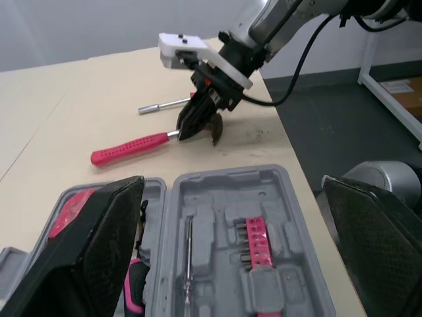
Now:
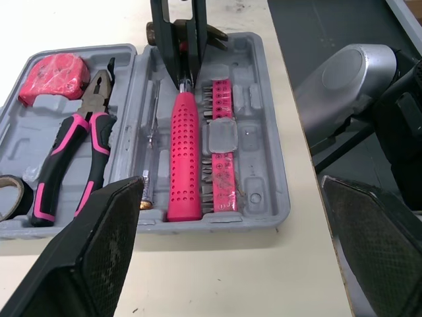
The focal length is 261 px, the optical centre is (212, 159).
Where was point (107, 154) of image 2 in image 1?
[141, 314]
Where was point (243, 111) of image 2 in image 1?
[282, 255]
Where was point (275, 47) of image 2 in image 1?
[299, 175]
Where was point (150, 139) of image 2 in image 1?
[186, 292]
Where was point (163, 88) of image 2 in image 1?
[196, 227]
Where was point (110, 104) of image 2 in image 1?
[142, 247]
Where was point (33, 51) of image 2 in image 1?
[65, 181]
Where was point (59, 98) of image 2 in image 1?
hidden
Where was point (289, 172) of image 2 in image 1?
out of view
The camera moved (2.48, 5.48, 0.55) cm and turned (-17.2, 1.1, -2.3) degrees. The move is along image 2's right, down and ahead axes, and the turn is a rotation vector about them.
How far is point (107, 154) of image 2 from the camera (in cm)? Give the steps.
In image 1: (141, 314)
Lens distortion: small
With the camera's turn undone = (141, 314) rotated by (17.2, -1.1, 2.3) degrees = (140, 220)
Disparity in y = 220 − 154 = 66 px
Pixels from centre = 220 − 159 = 61 px
Depth = (focal length × move down − pixels from centre × move ahead) ÷ disparity = (261 × 5.48 − 61 × 0.55) ÷ 66 = (1430.28 − 33.55) ÷ 66 = 1396.73 ÷ 66 = 21.2 cm
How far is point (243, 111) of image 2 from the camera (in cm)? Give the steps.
In image 1: (282, 255)
Lens distortion: small
With the camera's turn undone = (282, 255) rotated by (17.2, -1.1, 2.3) degrees = (270, 175)
Disparity in y = 175 − 111 = 64 px
Pixels from centre = 175 − 159 = 16 px
Depth = (focal length × move down − pixels from centre × move ahead) ÷ disparity = (261 × 5.48 − 16 × 0.55) ÷ 64 = (1430.28 − 8.8) ÷ 64 = 1421.48 ÷ 64 = 22.2 cm
